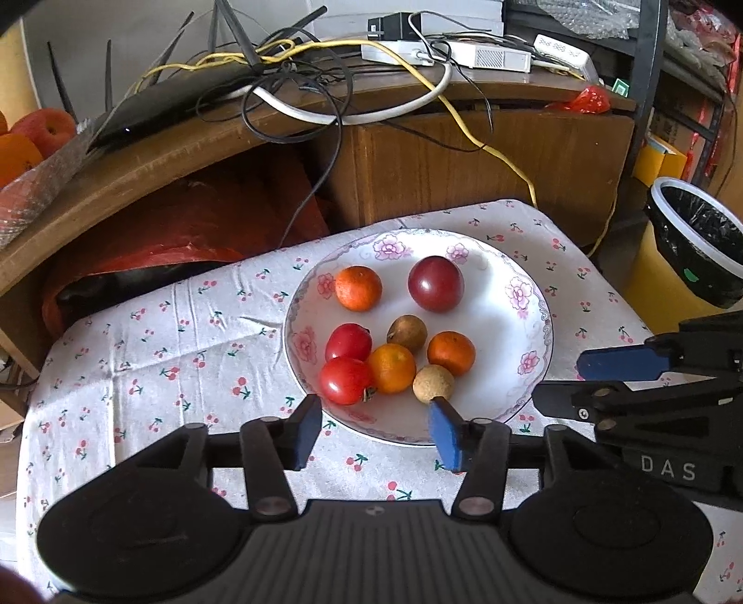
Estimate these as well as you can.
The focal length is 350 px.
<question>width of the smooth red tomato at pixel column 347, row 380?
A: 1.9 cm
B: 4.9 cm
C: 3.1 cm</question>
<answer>C</answer>
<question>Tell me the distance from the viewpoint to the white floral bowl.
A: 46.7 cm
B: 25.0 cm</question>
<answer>B</answer>
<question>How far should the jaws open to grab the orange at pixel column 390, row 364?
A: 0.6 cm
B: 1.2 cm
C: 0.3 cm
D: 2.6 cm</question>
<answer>D</answer>
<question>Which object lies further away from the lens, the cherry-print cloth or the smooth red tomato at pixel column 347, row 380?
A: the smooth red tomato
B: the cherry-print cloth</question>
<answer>B</answer>
